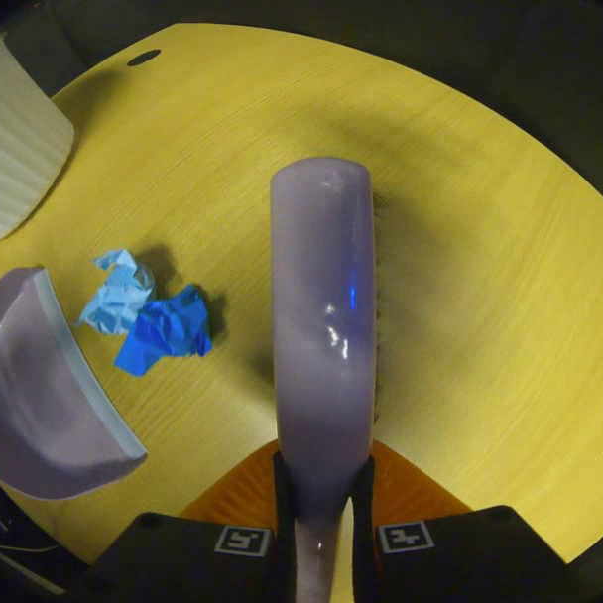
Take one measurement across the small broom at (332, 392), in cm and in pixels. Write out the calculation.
Real span ≈ 3.4 cm
Edge pixels: (276, 394), (374, 392)
Span in pixels = √((374 − 276)² + (394 − 392)²) = 98 px
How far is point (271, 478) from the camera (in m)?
0.100
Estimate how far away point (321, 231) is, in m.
0.095
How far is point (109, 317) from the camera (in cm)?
18.6
